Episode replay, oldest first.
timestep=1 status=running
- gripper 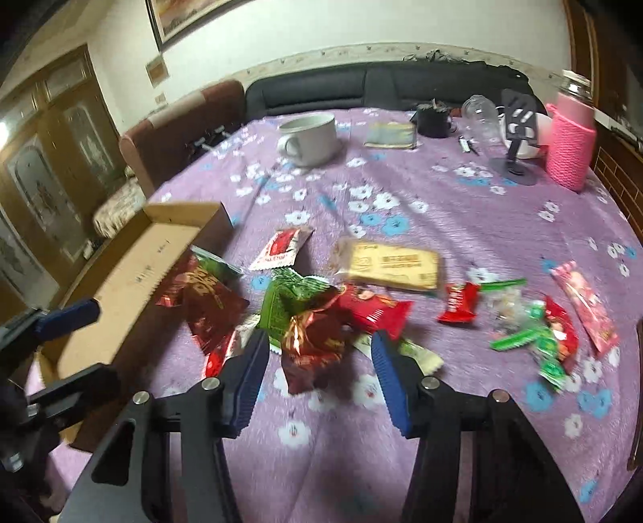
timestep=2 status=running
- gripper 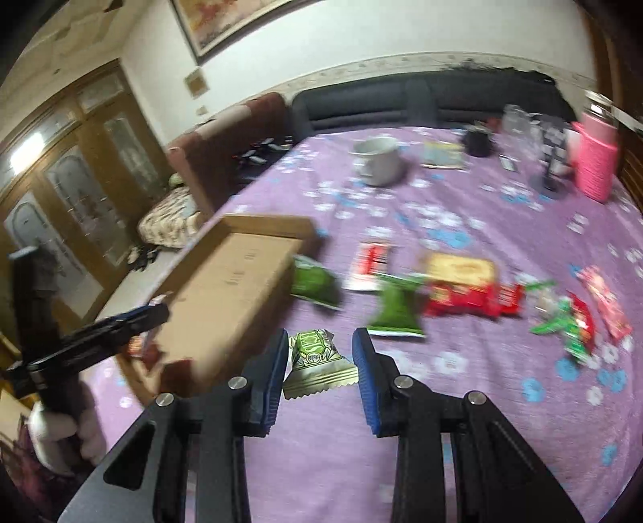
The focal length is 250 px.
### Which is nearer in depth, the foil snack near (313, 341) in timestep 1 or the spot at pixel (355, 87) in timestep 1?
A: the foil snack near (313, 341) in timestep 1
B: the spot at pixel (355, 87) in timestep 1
A

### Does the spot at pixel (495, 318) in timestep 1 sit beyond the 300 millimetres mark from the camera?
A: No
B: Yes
A

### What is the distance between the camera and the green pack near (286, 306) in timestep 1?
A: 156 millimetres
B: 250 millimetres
A

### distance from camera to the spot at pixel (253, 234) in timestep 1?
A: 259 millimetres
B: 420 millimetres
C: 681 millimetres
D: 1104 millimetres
A

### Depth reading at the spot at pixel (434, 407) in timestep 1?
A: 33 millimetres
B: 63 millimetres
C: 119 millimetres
B

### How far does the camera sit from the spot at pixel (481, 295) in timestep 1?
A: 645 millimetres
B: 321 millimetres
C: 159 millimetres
C

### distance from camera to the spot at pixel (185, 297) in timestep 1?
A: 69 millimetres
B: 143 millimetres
B

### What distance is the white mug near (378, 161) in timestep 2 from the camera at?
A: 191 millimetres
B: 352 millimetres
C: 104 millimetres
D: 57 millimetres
B

